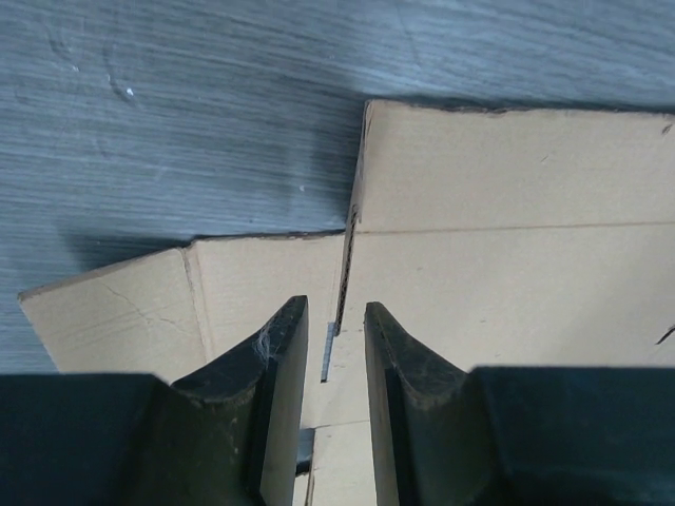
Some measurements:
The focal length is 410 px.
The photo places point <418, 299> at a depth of 22.1 centimetres.
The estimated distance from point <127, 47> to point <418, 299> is 16.8 centimetres.
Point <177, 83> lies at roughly 12.7 centimetres from the camera.
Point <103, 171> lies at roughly 14.2 centimetres from the camera.
